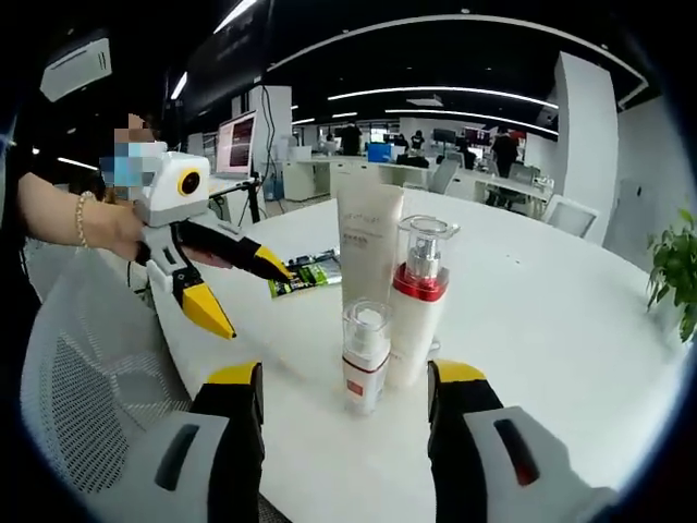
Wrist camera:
How far back from the lens is the small spray bottle at (365, 356), in cm? -> 14.2 cm
How far away does the spot at pixel (277, 147) sit from the point where this was shot, in cm? -> 370.2 cm
Depth reading at the spot at pixel (298, 373), in cm? -> 23.1 cm
Judging by depth only, is the spot at pixel (400, 308) nearer to the viewer than the spot at pixel (314, 298)? -> Yes
